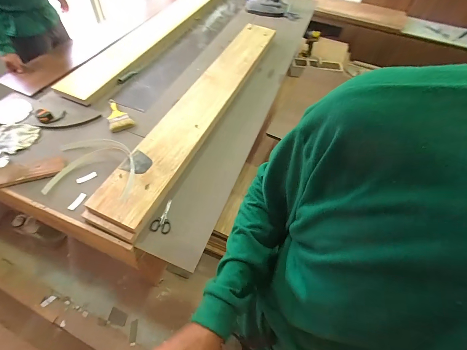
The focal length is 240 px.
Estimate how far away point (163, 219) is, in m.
0.887
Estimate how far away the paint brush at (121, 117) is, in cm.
117.3
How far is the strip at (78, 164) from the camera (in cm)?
94.9
